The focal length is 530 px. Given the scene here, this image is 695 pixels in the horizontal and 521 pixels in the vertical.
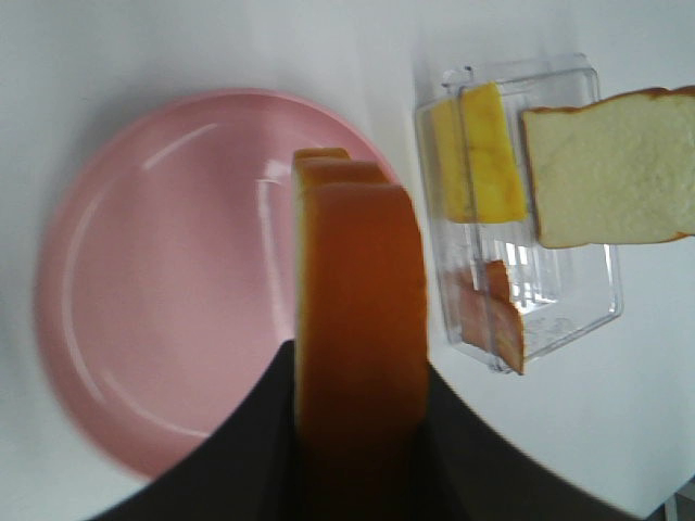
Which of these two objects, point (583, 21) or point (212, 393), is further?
point (583, 21)

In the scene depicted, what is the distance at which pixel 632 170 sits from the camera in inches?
14.05

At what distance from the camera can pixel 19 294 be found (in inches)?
10.00

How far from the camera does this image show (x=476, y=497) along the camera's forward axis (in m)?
0.063

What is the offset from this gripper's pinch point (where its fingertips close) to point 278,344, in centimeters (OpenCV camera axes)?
(-3.9, 3.1, 19.3)

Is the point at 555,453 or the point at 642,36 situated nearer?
the point at 555,453

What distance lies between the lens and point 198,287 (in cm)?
29.0

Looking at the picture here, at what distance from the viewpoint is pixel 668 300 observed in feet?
1.743

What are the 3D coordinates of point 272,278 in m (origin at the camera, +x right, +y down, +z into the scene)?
(-0.043, 0.024, 0.311)

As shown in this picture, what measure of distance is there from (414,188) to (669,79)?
0.324 m

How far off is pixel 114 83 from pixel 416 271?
0.249 meters

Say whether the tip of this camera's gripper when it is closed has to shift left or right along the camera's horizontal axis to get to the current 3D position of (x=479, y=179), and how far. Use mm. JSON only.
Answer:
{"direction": "right", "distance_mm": 81}

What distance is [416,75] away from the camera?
36.9 centimetres

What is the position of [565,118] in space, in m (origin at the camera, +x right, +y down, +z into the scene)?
(0.157, -0.084, 0.386)

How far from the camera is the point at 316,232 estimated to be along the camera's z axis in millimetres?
75

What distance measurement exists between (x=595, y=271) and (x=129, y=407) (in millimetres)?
358

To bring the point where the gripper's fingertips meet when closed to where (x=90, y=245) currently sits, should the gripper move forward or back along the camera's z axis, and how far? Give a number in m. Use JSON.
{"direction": "forward", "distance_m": 0.138}

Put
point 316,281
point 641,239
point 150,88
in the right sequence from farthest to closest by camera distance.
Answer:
point 641,239 → point 150,88 → point 316,281

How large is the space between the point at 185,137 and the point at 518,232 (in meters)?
0.266

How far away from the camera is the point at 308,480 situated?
79mm

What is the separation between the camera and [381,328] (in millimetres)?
77

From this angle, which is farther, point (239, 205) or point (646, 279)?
point (646, 279)

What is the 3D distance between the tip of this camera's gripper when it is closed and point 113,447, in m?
0.185

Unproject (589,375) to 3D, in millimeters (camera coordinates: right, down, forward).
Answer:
(213, 121, 472)

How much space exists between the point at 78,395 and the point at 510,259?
0.309 metres

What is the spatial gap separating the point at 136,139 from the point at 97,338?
0.098m

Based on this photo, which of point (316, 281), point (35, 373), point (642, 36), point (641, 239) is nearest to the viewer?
point (316, 281)
